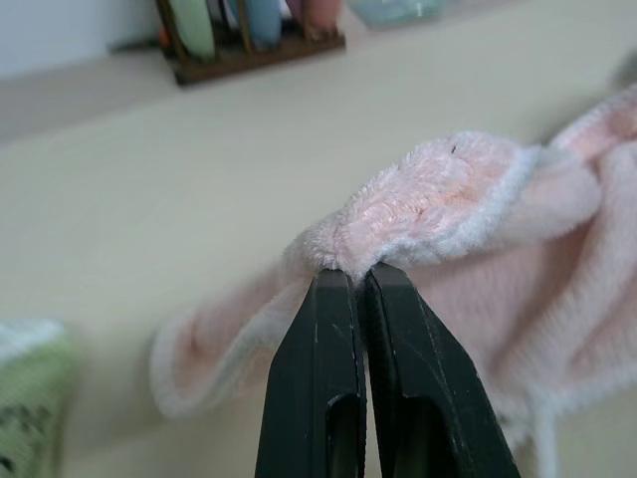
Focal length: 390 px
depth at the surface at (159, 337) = 19.8 cm
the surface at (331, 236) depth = 9.7 cm
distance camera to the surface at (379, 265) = 9.1 cm
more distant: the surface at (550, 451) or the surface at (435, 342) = the surface at (550, 451)
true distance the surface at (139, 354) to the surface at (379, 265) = 15.3 cm
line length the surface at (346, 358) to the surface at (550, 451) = 12.8 cm
